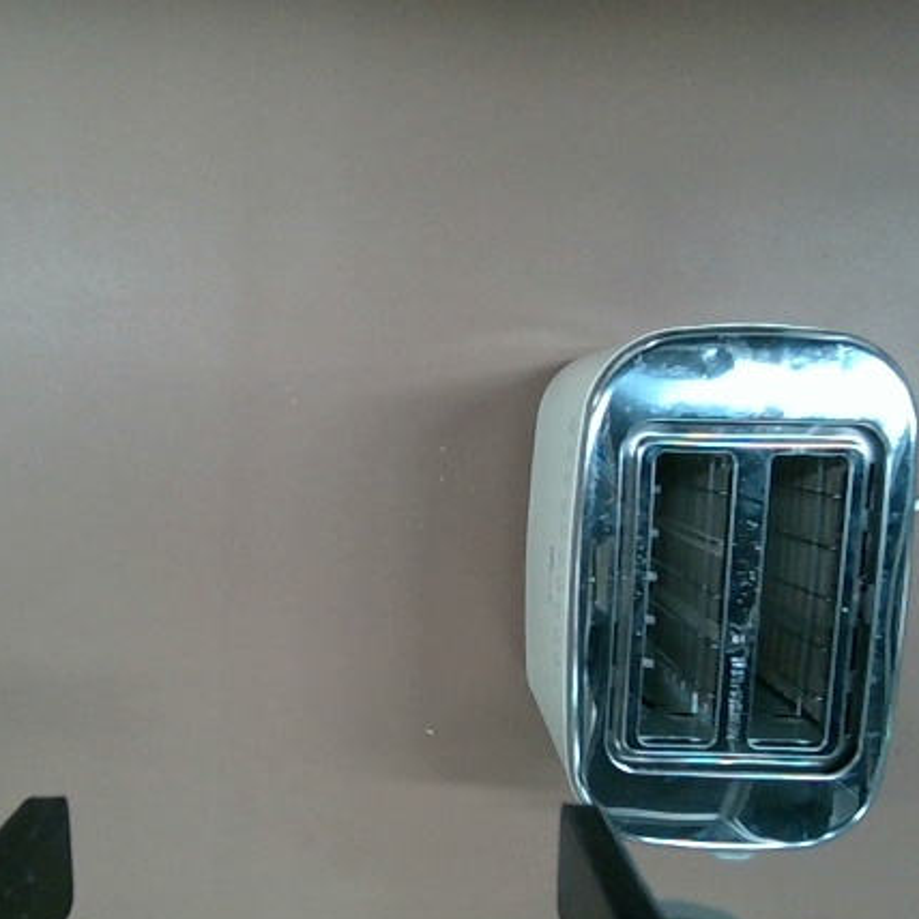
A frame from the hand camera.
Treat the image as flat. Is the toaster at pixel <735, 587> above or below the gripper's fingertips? Above.
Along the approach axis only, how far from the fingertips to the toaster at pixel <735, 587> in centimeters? 23.3
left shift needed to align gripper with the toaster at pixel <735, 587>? No.
